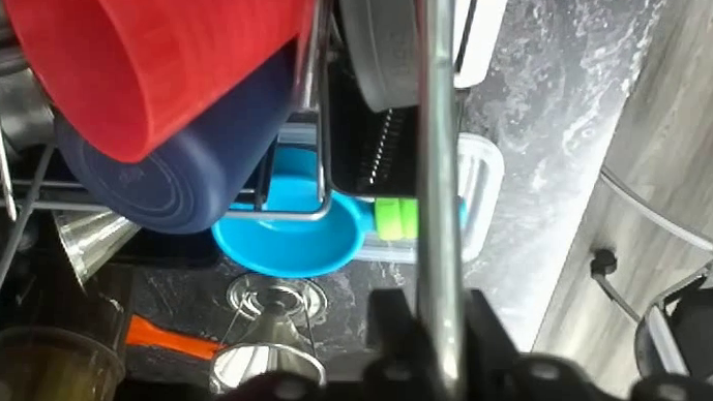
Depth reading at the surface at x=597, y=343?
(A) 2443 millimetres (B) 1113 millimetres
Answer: A
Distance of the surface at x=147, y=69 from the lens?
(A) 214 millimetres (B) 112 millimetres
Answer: A
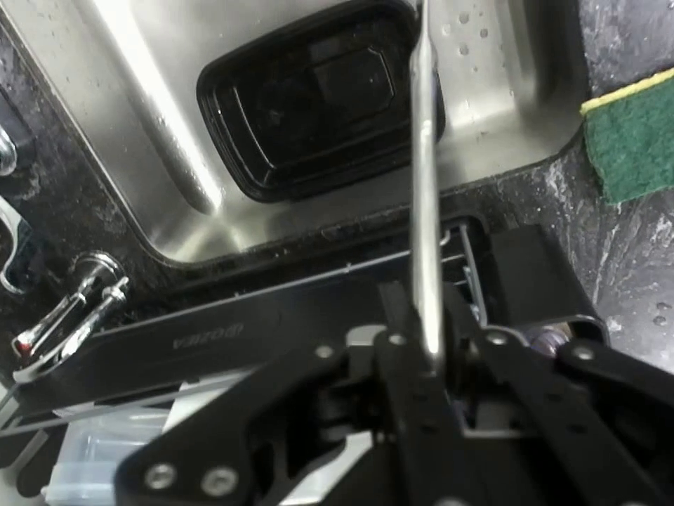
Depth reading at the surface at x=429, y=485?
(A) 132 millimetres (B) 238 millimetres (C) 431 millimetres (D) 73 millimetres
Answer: D
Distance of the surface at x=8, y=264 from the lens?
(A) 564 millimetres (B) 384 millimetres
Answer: B
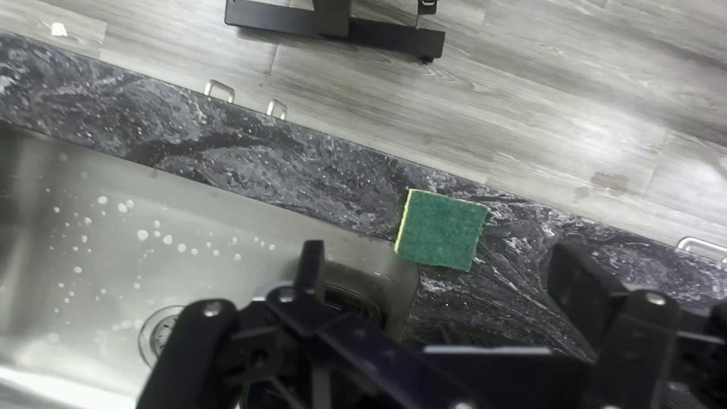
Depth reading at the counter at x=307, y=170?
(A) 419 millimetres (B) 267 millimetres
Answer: A
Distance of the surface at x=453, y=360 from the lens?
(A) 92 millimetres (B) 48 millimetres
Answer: A
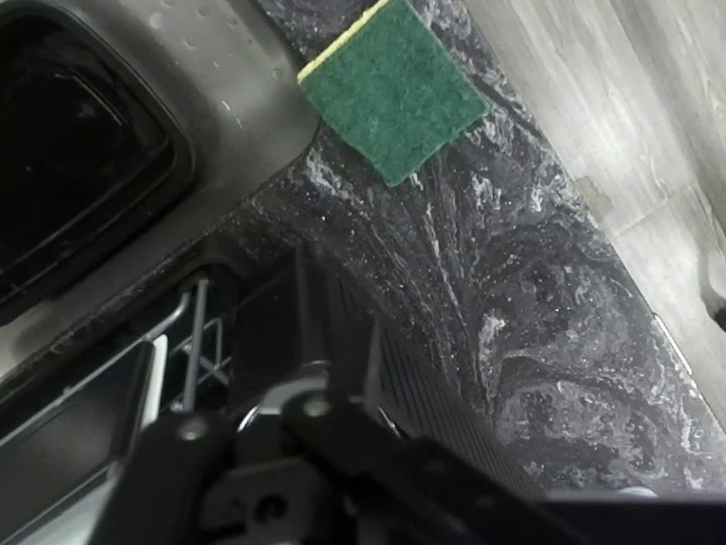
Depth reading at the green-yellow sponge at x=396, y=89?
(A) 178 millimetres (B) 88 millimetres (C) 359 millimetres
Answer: C
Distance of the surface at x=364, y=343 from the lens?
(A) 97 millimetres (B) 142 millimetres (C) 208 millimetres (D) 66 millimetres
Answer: B
